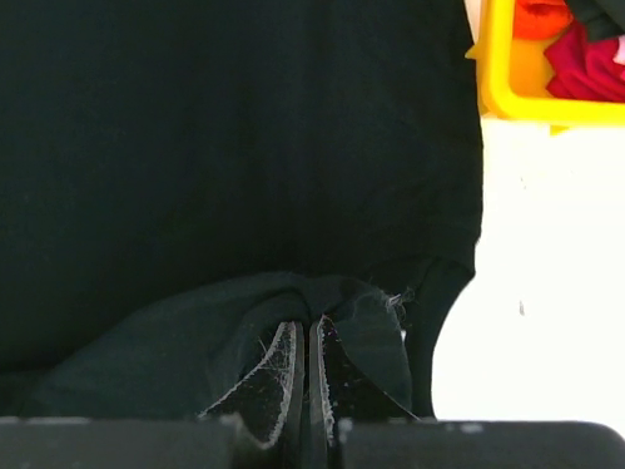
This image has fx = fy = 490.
proximity winner pixel 552,167 vs pixel 373,413 = pixel 373,413
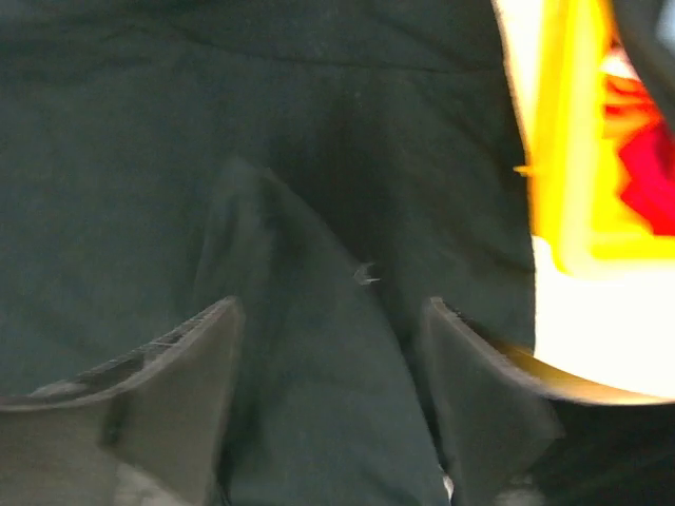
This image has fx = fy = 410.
proximity winner pixel 115,358 vs pixel 59,474 = pixel 59,474
